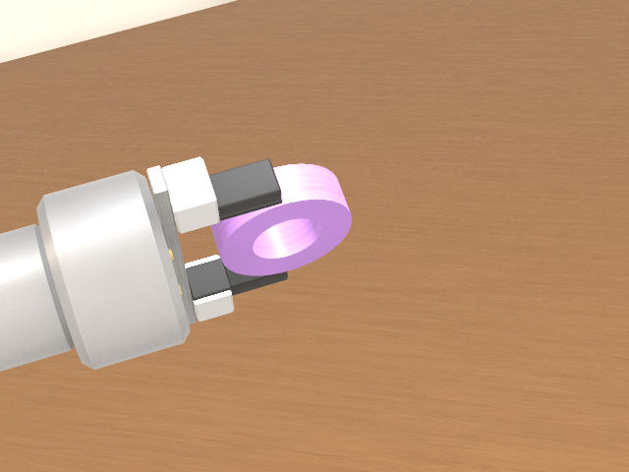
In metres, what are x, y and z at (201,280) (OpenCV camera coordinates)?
(-0.053, 0.021, 0.623)

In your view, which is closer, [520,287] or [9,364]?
[9,364]

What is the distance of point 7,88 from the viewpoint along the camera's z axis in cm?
381.7

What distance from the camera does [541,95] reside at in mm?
3225

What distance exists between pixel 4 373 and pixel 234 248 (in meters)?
1.928

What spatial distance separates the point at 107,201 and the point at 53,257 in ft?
0.109

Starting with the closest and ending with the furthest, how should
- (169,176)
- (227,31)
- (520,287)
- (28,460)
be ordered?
(169,176)
(28,460)
(520,287)
(227,31)

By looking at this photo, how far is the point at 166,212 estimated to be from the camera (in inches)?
21.68

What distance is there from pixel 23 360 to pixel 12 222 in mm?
2490

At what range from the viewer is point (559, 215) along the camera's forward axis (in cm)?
266.7

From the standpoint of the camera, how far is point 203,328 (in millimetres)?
2467

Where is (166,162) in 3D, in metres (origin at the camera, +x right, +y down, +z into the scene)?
(-0.353, -0.175, 3.179)

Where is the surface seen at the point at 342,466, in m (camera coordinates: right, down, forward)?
(0.043, 0.353, 2.043)

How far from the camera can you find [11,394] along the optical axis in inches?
92.78

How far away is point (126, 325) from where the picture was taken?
0.558m

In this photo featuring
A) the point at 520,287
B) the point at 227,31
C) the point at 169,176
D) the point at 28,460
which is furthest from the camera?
the point at 227,31

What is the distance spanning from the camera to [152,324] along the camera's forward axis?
562 millimetres

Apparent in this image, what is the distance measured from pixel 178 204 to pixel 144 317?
0.169ft

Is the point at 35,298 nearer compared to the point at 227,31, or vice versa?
the point at 35,298

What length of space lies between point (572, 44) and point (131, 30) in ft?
4.603

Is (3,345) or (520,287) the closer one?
(3,345)

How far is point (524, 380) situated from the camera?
218.0 centimetres

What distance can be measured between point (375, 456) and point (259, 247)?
1490 millimetres
